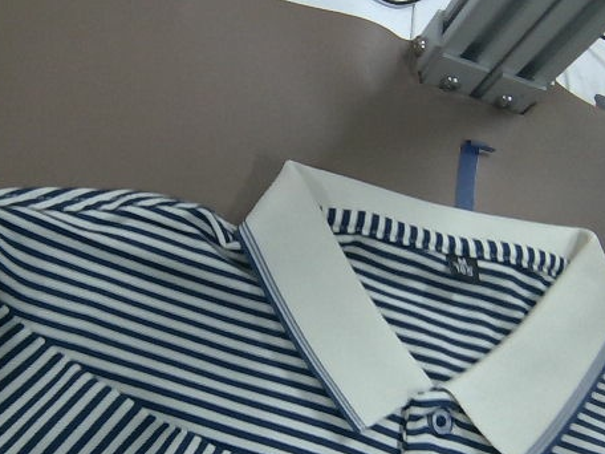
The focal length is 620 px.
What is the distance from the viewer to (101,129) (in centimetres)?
26.9

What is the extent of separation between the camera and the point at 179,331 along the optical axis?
0.242 metres

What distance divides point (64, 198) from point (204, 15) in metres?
0.126

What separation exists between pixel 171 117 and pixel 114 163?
36 millimetres

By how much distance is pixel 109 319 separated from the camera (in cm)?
23.4

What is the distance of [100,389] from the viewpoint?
0.221 meters

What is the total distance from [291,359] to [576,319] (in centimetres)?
13.8

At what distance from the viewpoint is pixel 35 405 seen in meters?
0.211

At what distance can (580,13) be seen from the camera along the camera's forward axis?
11.64 inches

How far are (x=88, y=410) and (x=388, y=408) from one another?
118mm

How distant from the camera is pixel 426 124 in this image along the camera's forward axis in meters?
0.328

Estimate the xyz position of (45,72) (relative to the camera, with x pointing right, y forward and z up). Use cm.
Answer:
(-11.5, 27.3, 6.9)

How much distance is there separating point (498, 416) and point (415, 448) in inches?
1.59

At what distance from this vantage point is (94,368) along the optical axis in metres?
0.224

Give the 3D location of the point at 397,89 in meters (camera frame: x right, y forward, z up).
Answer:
(0.049, 0.332, 0.072)

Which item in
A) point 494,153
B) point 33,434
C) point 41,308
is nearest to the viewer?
point 33,434

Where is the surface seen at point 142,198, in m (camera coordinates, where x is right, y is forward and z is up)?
(-0.067, 0.256, 0.012)

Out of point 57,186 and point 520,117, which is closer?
point 57,186

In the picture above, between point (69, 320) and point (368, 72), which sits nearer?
point (69, 320)

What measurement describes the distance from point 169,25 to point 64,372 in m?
0.176

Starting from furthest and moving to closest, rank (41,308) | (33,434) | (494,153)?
1. (494,153)
2. (41,308)
3. (33,434)

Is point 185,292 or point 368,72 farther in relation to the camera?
point 368,72

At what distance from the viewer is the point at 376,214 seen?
0.926 ft
